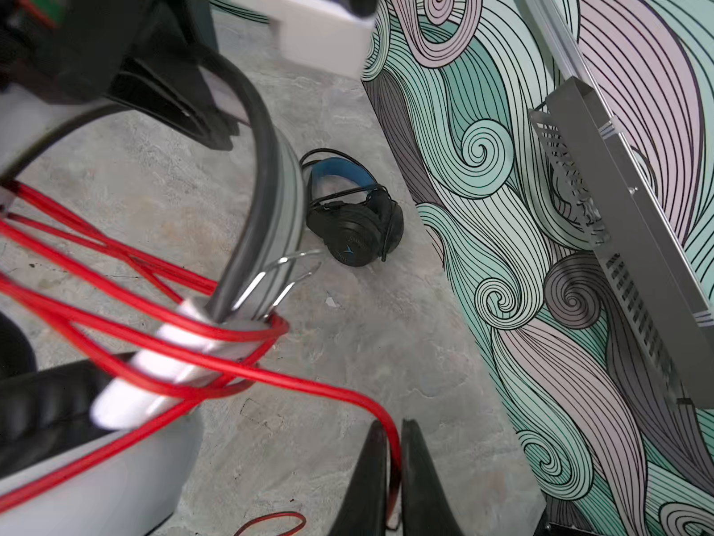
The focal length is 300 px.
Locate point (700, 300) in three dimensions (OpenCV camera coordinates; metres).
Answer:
(0.467, 0.042, 0.355)

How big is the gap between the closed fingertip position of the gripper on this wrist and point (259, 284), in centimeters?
6.1

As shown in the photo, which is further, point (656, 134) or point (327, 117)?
point (327, 117)

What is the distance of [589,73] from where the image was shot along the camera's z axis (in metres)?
0.42

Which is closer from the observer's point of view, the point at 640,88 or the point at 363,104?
the point at 640,88

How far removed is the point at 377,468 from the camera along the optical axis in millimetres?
72

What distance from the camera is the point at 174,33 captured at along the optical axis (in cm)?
12.2

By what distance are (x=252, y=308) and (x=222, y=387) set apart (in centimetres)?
2.5

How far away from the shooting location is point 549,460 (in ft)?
2.01

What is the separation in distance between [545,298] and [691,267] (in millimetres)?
216

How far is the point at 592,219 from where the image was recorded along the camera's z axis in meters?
0.34

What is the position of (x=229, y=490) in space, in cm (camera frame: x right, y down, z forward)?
(-3.4, 5.6, 8.7)

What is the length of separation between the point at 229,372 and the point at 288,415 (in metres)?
0.37

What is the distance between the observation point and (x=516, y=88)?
51.9 cm

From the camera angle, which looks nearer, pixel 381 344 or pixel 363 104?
pixel 381 344

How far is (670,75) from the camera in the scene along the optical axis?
36.0cm

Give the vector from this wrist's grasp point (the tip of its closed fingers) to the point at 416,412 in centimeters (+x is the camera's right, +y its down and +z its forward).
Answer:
(9.7, 19.0, 43.5)

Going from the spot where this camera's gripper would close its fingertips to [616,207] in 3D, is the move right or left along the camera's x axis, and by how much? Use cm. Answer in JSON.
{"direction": "right", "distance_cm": 29.6}

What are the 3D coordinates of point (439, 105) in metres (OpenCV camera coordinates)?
(0.186, -0.336, 0.643)

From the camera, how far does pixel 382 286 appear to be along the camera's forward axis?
1.918 feet

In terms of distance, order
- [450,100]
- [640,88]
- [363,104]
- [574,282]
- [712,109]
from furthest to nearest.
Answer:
[363,104] > [450,100] > [574,282] > [640,88] > [712,109]

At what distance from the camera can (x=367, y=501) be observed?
0.204ft

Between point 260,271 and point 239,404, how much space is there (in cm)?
35.9

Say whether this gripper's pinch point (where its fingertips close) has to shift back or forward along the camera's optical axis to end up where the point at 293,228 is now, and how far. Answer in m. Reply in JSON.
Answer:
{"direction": "forward", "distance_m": 0.018}

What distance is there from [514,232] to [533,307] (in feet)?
0.49

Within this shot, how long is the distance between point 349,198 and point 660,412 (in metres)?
0.65

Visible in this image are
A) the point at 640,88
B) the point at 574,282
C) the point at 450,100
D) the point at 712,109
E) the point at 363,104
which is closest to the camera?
the point at 712,109
